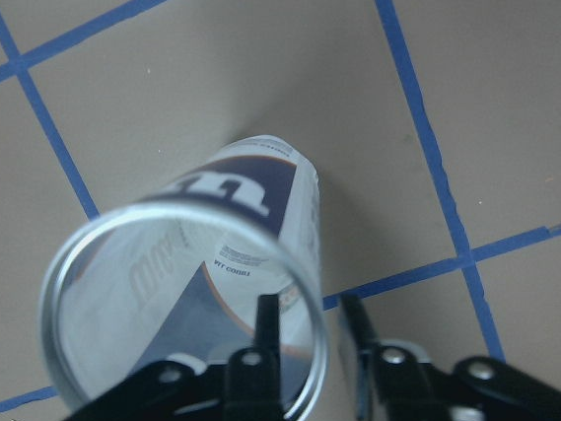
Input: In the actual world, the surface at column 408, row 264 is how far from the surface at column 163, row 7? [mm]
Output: 237 millimetres
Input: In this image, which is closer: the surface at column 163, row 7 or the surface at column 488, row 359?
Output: the surface at column 488, row 359
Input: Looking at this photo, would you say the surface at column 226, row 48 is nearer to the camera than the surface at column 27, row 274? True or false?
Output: true
